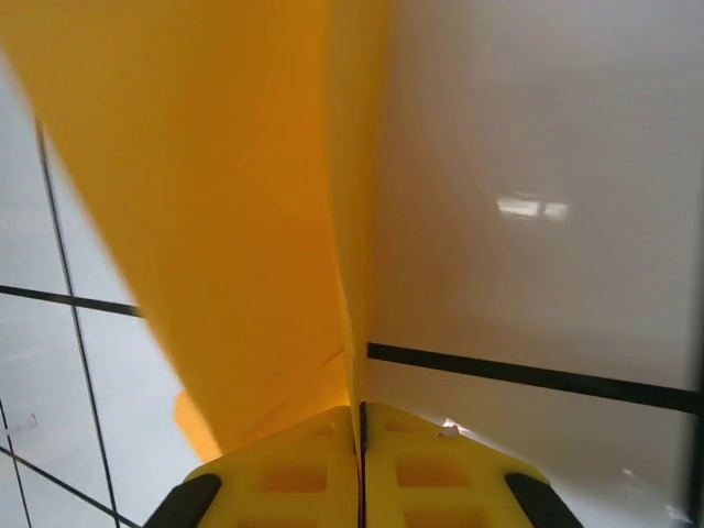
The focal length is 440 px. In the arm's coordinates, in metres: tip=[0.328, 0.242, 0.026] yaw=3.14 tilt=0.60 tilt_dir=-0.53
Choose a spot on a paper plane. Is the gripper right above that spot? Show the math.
Paper plane: pixel (220, 219)
Spot straight below the gripper: (389, 402)
Gap right in the picture ≈ -0.045 m
Gap up in the picture ≈ 0.044 m
Picture right, in the arm's axes = (cos(yaw), sin(yaw)) = (cos(3.14), sin(3.14)) = (-1.000, 0.002)
Picture up, in the arm's axes = (-sin(yaw), cos(yaw)) = (-0.002, -1.000)
Move = gap right × picture right + gap up × picture up = -0.045 × (-1.000, 0.002) + 0.044 × (-0.002, -1.000) = (0.045, -0.044) m
Target = tip + move = (0.328, 0.242) + (0.045, -0.044) = (0.373, 0.198) m
Length of the move = √(0.045² + (-0.044)²) = 0.063 m
Lined up (within 0.02 m)? 0.063 ≥ 0.02, so no
